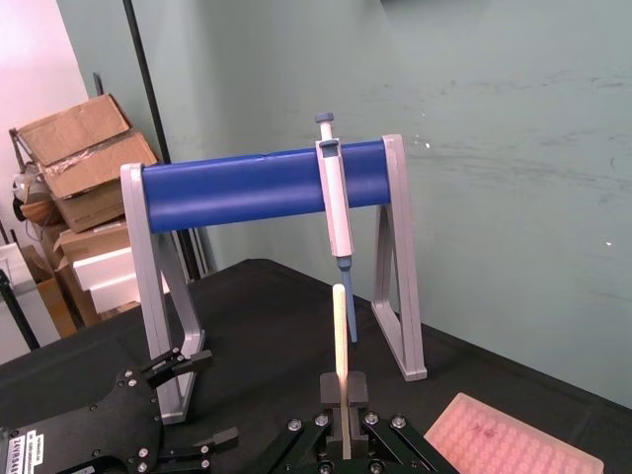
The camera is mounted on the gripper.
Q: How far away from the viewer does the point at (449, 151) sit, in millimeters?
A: 735 mm
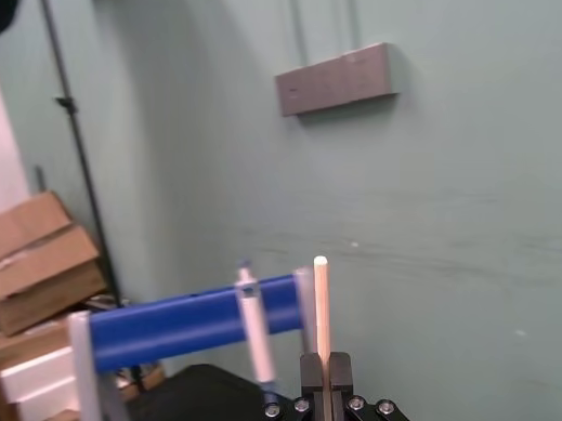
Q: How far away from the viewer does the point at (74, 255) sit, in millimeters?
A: 1702 mm
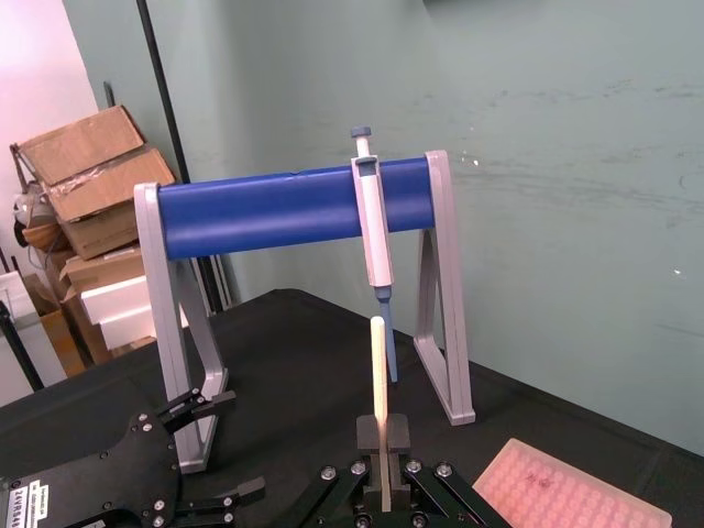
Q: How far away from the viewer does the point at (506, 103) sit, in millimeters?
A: 690 mm
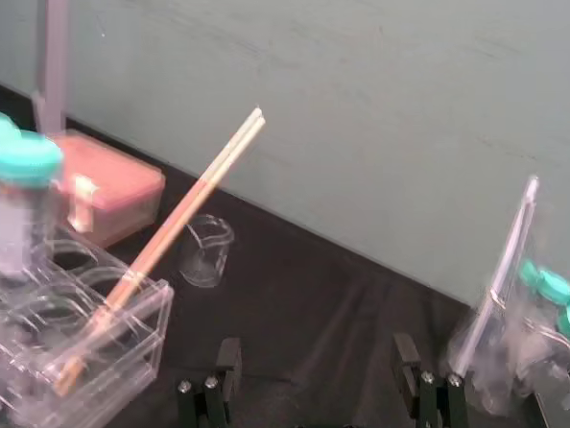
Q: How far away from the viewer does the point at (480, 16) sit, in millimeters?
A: 589 mm
